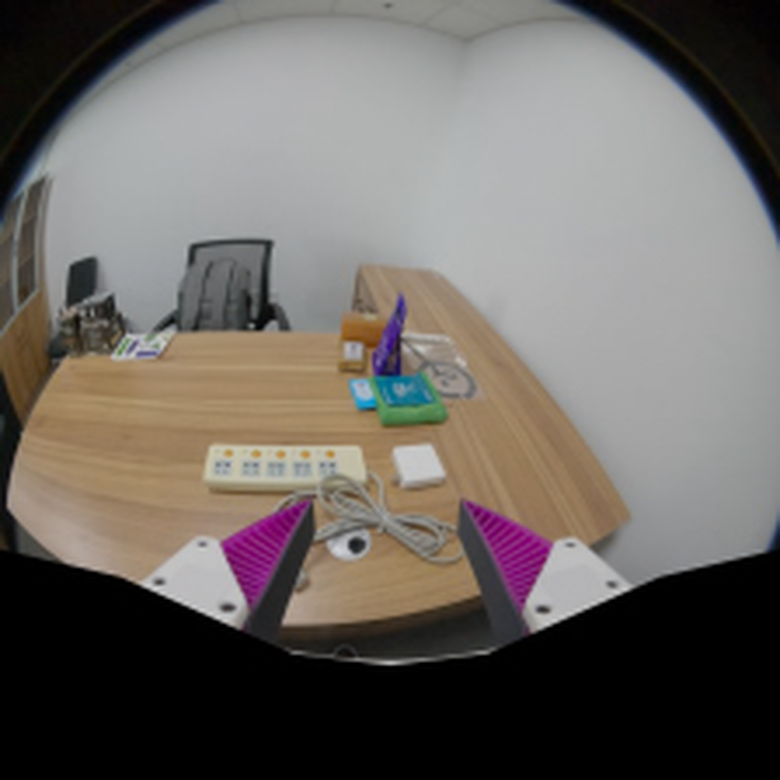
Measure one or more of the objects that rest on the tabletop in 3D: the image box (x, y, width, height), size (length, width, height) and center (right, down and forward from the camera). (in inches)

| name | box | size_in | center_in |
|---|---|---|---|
| gray power cable | [275, 474, 188, 90] | [12.0, 4.2, 1.2] | [-1.0, 7.6, 17.2] |
| white square box | [393, 446, 53, 42] | [3.1, 3.0, 1.0] | [1.9, 5.5, 20.9] |
| green package | [369, 373, 80, 52] | [5.9, 4.9, 1.0] | [1.4, 0.9, 26.4] |

